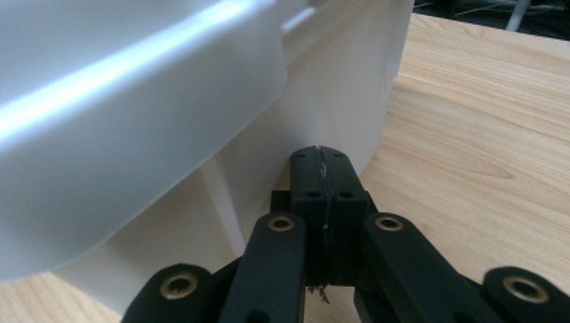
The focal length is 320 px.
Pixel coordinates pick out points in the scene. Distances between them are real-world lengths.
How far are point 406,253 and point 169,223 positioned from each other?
5.1cm

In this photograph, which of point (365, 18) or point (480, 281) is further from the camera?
point (480, 281)

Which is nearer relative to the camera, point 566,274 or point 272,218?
point 272,218

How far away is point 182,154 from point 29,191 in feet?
0.078

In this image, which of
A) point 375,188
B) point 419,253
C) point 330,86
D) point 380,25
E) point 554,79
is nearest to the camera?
point 419,253

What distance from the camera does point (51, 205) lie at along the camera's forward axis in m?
0.046

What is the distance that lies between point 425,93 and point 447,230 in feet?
0.396

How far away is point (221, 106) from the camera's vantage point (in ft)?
0.209

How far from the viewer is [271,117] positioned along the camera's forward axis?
0.084 meters

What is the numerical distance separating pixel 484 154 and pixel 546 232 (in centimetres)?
5.5

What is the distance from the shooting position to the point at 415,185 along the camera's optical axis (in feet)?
0.606

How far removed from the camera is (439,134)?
211mm

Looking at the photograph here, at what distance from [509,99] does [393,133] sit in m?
0.095

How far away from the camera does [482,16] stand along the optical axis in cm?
145.3

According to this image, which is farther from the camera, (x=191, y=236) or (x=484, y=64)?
(x=484, y=64)

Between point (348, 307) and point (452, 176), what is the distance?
102 mm

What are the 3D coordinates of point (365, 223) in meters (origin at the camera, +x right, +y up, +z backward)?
(0.018, -0.014, -0.072)

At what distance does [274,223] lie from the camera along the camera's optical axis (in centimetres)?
7.3

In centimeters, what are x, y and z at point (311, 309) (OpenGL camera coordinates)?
(1.2, -6.4, -13.8)

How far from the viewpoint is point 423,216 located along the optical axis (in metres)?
0.170

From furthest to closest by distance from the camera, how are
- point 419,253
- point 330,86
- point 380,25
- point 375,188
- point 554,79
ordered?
1. point 554,79
2. point 375,188
3. point 380,25
4. point 330,86
5. point 419,253

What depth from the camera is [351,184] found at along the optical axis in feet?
0.273

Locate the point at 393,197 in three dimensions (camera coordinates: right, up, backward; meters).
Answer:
(0.062, -0.020, -0.181)
